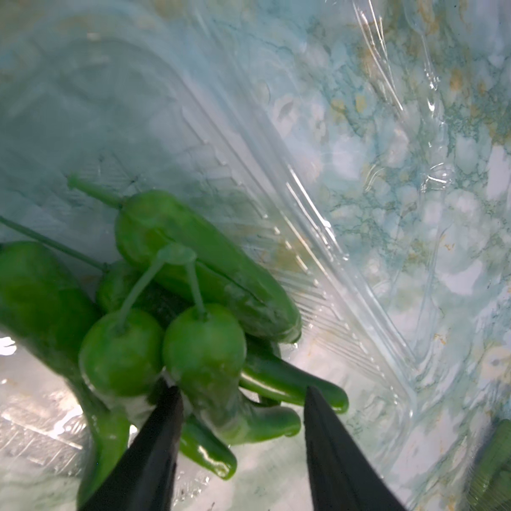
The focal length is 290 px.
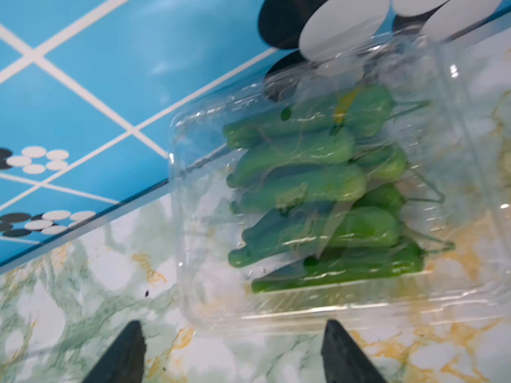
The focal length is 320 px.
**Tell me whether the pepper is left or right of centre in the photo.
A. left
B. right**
B

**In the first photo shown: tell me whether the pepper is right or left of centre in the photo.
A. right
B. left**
B

